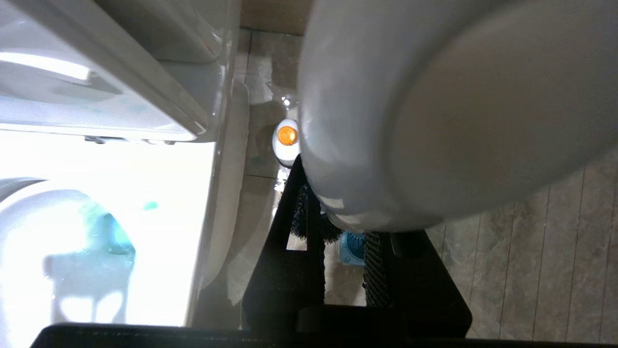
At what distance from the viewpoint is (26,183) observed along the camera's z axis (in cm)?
37.7

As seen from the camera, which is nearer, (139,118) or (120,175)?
(139,118)

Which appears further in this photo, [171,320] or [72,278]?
[72,278]

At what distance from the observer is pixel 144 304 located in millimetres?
364

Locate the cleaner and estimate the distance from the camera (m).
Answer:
(285,140), 0.514 m

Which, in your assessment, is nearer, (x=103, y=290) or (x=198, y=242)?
(x=198, y=242)

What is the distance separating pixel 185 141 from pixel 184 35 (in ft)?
0.417

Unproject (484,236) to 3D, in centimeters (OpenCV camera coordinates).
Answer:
(41.8, 14.6, 72.9)

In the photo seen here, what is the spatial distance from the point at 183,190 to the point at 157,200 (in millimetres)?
34

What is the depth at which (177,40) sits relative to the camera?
0.287 m

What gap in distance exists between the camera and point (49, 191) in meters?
0.402

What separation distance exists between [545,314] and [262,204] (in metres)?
0.723

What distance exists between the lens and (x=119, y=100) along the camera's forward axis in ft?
0.758

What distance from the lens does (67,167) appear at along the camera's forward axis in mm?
365

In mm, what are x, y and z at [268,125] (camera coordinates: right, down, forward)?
(-103, -124, 779)

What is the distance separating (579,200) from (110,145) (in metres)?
0.961

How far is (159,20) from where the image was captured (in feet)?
0.792

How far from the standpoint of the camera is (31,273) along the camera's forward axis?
47.9 cm
